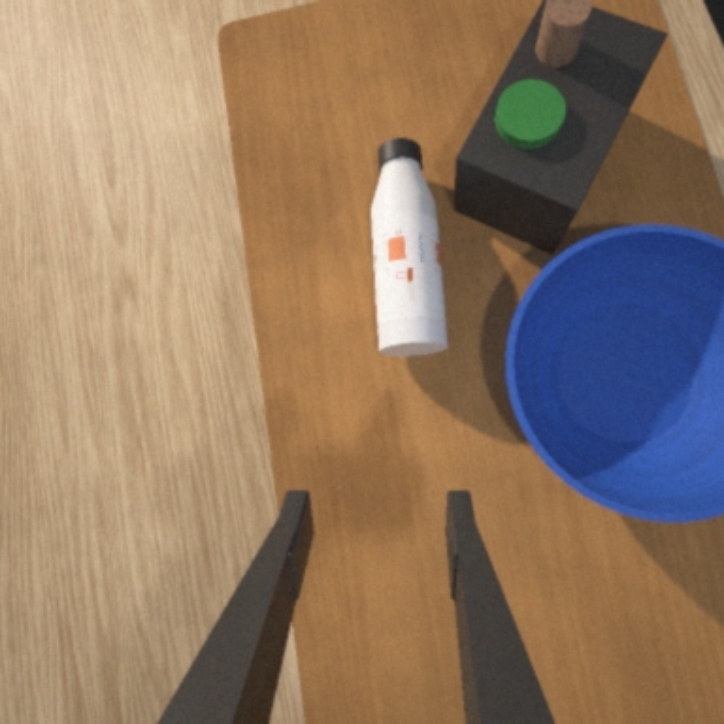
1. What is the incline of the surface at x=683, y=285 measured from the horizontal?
49 degrees
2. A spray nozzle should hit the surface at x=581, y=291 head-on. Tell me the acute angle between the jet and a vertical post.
46 degrees
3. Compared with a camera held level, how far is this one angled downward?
76 degrees
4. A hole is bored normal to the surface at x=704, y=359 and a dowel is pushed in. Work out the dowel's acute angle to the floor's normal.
38 degrees
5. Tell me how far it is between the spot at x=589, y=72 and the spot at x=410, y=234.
0.138 m
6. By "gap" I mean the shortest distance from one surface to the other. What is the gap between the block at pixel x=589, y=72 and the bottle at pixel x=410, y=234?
0.013 m
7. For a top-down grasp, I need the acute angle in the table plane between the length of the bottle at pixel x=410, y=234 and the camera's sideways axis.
87 degrees
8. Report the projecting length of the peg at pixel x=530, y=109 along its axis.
0.008 m
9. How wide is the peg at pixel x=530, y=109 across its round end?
0.038 m
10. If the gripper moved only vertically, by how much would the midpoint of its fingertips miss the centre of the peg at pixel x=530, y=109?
0.219 m
